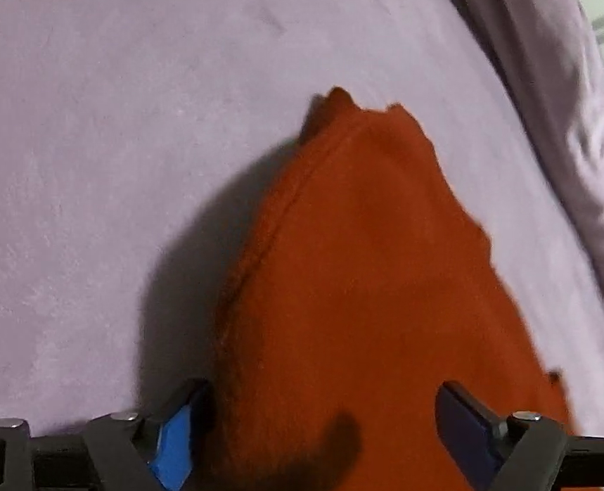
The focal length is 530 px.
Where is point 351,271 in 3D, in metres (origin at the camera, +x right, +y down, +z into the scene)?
(0.019, 0.010, 0.197)

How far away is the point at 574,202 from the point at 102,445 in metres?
0.816

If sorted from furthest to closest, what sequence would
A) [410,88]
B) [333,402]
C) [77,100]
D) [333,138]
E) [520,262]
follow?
[520,262]
[410,88]
[333,138]
[333,402]
[77,100]

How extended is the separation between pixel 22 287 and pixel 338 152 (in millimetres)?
136

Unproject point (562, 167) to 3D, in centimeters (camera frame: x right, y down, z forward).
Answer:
(38.7, -11.9, 71.4)

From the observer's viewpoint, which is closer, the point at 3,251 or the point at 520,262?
the point at 3,251

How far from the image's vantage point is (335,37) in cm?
29.9

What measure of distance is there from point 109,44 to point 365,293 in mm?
130

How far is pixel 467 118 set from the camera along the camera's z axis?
0.469 meters

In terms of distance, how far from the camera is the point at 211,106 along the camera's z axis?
0.193 meters

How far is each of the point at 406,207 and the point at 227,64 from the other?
101 mm

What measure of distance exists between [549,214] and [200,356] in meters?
0.620

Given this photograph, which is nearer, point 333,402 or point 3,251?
point 3,251

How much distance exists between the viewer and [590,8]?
1660 millimetres

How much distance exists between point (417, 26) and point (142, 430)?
0.439 metres

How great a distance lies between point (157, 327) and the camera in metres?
0.146

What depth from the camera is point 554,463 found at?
7.9 cm

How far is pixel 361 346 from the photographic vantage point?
7.37 inches

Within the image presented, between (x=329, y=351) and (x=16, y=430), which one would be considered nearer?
(x=16, y=430)

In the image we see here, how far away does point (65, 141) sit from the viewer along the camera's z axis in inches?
5.45

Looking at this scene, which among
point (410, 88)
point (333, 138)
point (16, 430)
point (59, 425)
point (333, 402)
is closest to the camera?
point (16, 430)

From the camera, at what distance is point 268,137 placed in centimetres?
21.5

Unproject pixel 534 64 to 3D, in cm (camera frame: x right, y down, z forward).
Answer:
(31.7, -25.3, 64.7)
